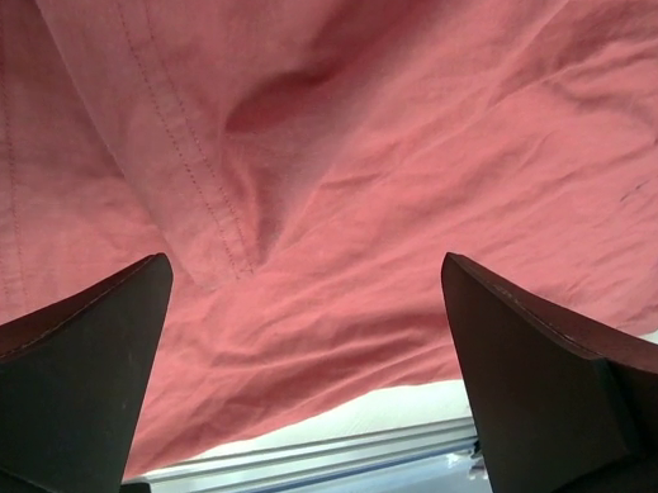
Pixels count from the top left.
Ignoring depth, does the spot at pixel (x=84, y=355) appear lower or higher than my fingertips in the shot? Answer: lower
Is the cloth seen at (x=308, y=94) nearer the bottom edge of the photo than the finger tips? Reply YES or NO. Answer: NO
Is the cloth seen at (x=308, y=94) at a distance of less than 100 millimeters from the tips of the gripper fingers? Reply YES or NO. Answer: YES
